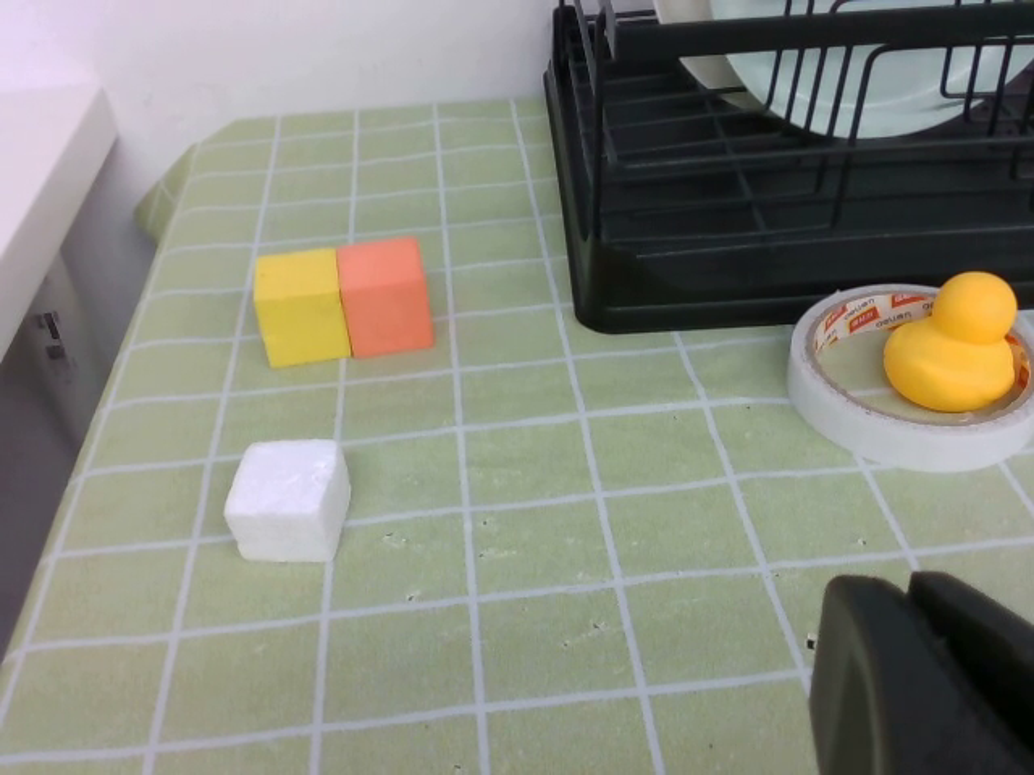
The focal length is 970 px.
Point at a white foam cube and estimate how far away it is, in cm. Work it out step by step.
Location: (288, 502)
Edges: (225, 501), (349, 501)
Span in the image = 349 - 225 = 124 px
Actual span ≈ 4.4 cm
Depth = focal length × actual span / span in the image = 970 × 4.4 / 124 = 34.4 cm
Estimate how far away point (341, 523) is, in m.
0.36
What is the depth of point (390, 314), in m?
0.43
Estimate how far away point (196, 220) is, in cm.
56.6
